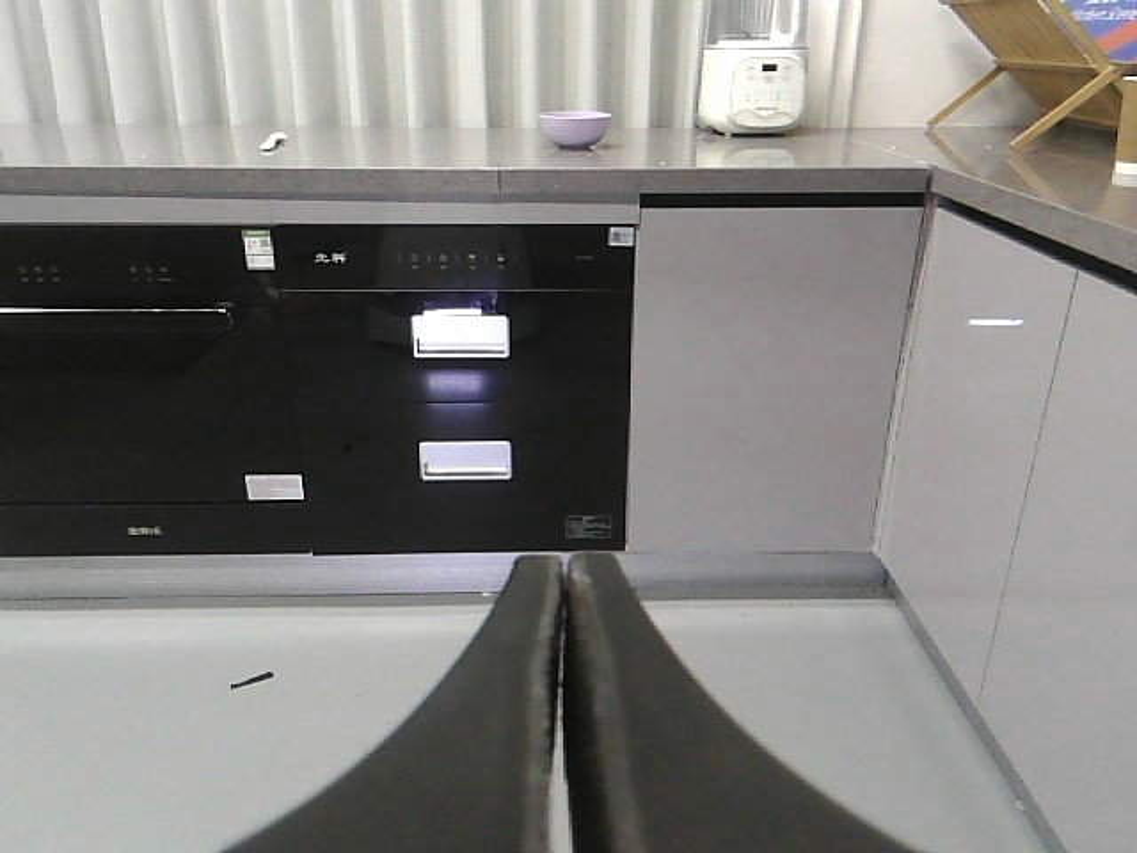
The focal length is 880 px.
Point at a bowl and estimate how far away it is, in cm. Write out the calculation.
Pixel: (574, 128)
Opposite edges: (542, 129), (606, 129)
Size in pixels = 606 − 542 = 64 px
Physical size ≈ 11.3 cm
Distance = focal length × physical size / size in pixels = 880 × 11.3 / 64 = 155.4 cm
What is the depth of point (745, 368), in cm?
151.8
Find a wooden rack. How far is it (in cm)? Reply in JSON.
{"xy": [1036, 43], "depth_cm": 160.8}
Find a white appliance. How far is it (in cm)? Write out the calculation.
Pixel: (755, 54)
Opposite edges: (702, 67), (805, 67)
Size in pixels = 805 − 702 = 103 px
Physical size ≈ 20.4 cm
Distance = focal length × physical size / size in pixels = 880 × 20.4 / 103 = 174.3 cm
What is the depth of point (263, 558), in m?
1.655
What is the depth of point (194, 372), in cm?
149.2
